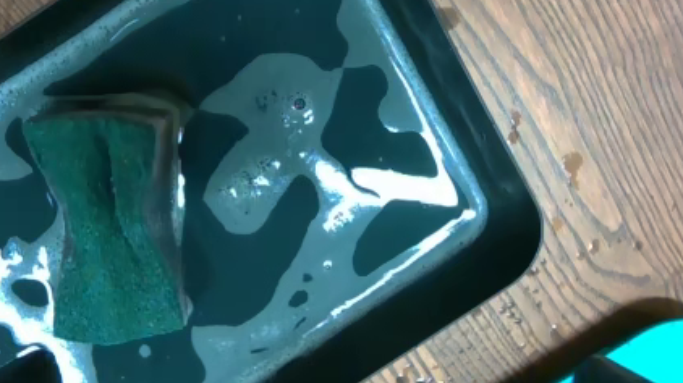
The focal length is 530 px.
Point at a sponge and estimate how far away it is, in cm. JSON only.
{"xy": [106, 154], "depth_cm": 19.0}
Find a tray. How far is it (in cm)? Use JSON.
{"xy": [360, 230], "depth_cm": 24.6}
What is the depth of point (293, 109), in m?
0.227
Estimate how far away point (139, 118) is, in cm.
19.4
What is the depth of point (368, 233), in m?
0.247
